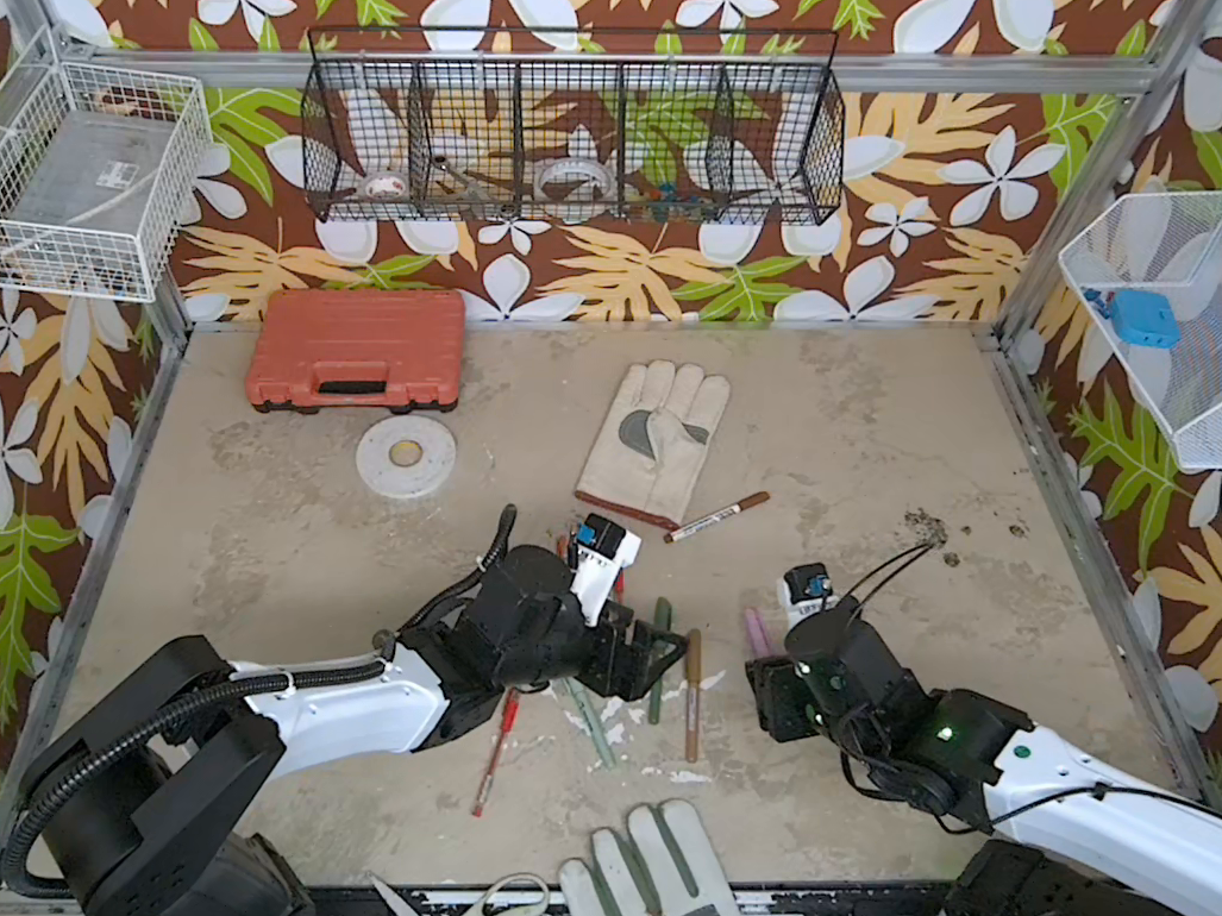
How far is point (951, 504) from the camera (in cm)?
104.8
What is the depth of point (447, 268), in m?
1.190
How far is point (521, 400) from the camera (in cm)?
115.4
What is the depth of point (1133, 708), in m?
0.901
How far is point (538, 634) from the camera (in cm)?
69.2
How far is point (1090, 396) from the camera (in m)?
1.100
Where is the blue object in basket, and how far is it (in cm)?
(1141, 318), 87.2 cm
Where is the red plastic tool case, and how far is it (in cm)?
(318, 349), 116.0 cm
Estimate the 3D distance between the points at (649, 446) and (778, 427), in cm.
17.5
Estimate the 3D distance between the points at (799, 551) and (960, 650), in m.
0.194
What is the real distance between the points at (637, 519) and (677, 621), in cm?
13.7
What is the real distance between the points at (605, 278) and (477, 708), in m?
0.702
